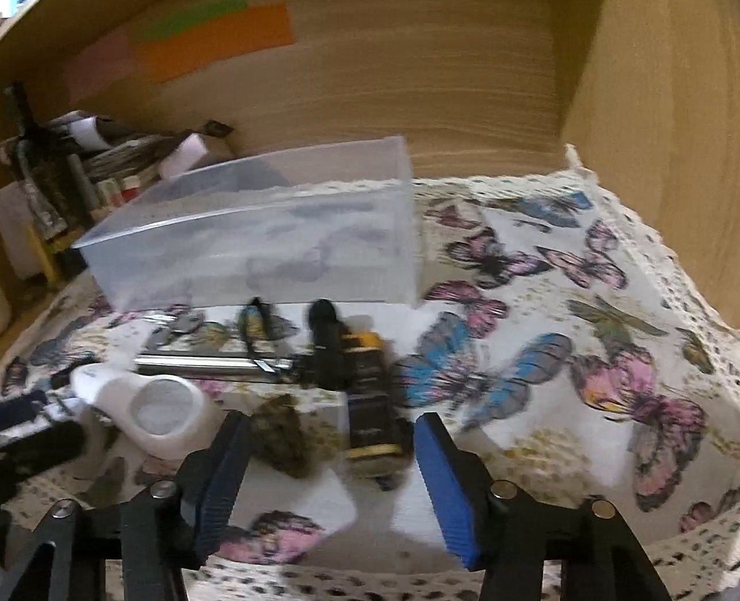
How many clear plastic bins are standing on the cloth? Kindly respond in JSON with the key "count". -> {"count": 1}
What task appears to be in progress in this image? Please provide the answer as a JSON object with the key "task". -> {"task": "reaching toward small items lying on a patterned cloth with a gripper"}
distance from camera to the metal cylinder located at (208, 365), in meters? Roughly is fine. Just the number. -> 0.18
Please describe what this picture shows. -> A gripper with two dark fingers is positioned over a butterfly-patterned cloth with lace trim, on which several small objects lie in front of an empty translucent plastic bin, with wooden panels behind.
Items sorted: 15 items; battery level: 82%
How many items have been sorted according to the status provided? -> According to the status, 15 items have been sorted.
